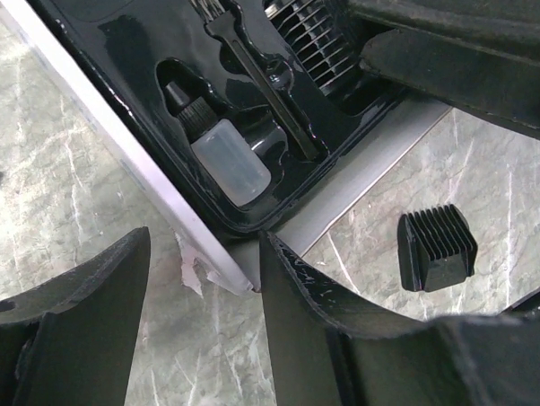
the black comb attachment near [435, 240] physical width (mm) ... 47
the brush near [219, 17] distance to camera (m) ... 0.14
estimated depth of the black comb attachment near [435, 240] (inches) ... 9
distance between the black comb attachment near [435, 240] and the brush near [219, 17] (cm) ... 18
